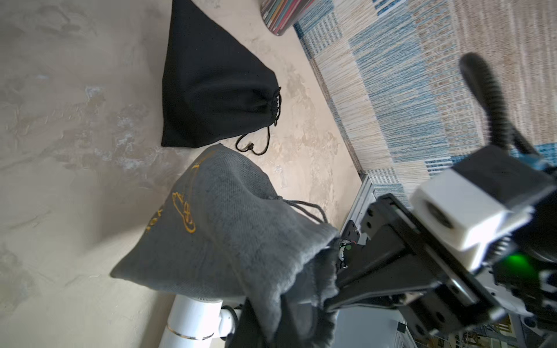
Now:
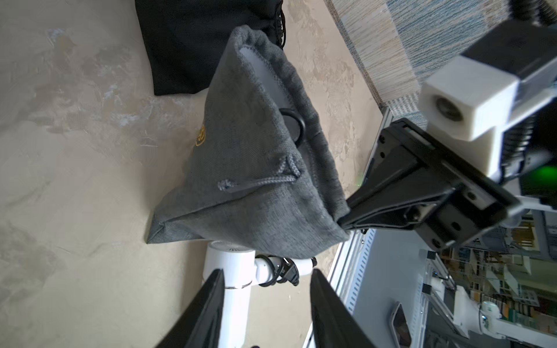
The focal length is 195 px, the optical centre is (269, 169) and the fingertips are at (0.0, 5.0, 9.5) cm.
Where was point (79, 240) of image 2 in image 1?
[60, 269]
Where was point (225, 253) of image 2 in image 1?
[193, 301]
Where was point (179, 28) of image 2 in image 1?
[193, 103]
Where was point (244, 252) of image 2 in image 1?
[211, 302]
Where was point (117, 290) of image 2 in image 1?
[81, 325]
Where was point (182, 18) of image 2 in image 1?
[197, 96]
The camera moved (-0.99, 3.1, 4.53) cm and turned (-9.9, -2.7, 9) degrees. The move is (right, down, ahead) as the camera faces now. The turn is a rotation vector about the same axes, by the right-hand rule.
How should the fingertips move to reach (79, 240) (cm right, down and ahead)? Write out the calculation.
Match in image 1: (60, 269)
Lens distortion: small, but non-square pixels can throw off triangulation
Depth by eye ≈ 20.8 cm
Right of the camera ≈ -20.2 cm
Down from the camera ≈ 7.2 cm
Offset = (right, down, depth) − fingertips = (-20.2, 7.2, 20.8) − (0.0, 5.0, 9.5) = (-20.2, 2.2, 11.3) cm
Is that point where the fingertips would close? no
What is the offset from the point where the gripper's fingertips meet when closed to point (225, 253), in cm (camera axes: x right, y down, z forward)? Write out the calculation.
Match in image 1: (193, 301)
Lens distortion: small, but non-square pixels can throw off triangulation
Depth by eye ≈ 24.0 cm
Right of the camera ≈ -5.3 cm
Down from the camera ≈ 9.7 cm
Offset = (right, down, depth) − fingertips = (-5.3, 9.7, 24.0) − (0.0, 5.0, 9.5) = (-5.3, 4.7, 14.5) cm
Is that point where the fingertips would close? no
